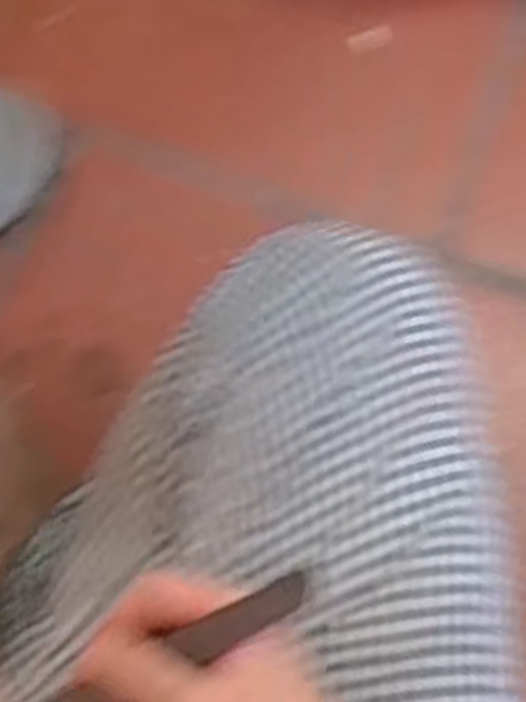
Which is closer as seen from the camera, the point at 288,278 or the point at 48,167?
the point at 288,278

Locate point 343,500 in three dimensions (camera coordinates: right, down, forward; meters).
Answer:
(0.035, 0.065, 0.487)

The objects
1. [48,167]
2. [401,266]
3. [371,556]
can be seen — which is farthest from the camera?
[48,167]

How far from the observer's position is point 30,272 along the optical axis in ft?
2.329

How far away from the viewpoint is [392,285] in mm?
530

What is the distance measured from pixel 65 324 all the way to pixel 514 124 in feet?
1.118

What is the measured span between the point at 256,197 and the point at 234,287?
21.4cm

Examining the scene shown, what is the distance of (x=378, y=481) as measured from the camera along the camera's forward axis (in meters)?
0.490

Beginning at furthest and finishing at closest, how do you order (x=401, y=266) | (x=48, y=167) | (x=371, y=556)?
1. (x=48, y=167)
2. (x=401, y=266)
3. (x=371, y=556)

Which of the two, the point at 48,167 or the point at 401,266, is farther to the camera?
the point at 48,167

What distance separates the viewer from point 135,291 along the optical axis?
0.726 m

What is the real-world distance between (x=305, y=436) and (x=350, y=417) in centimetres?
2.3

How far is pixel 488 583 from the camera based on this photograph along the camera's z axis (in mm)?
488

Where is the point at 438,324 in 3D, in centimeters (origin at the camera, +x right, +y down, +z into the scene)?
(8.2, -1.3, 51.9)

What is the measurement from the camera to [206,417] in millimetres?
517

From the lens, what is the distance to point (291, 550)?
48.0 cm

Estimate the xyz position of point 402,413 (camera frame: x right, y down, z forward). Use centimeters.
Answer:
(6.3, 2.8, 50.2)

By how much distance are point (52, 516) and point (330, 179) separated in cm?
30.6

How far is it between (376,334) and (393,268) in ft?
0.129

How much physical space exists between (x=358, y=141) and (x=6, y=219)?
9.86 inches

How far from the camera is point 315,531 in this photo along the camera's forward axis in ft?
1.582

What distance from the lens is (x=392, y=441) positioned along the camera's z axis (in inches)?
19.56
